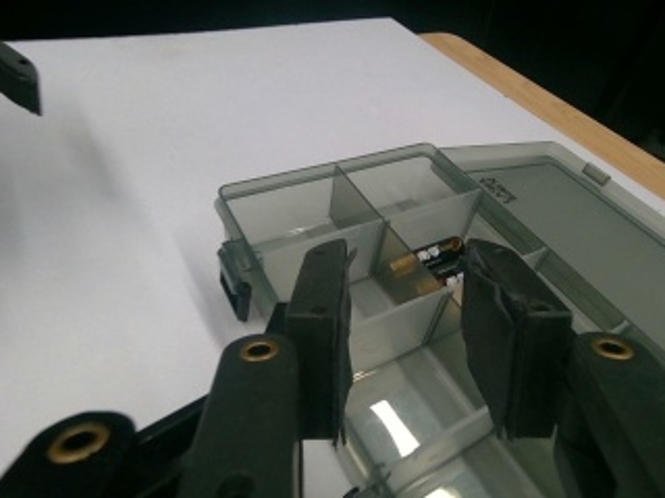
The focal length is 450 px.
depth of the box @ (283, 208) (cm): 24.5
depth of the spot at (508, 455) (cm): 17.9
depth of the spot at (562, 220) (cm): 28.5
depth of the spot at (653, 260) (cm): 27.0
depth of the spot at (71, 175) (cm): 28.1
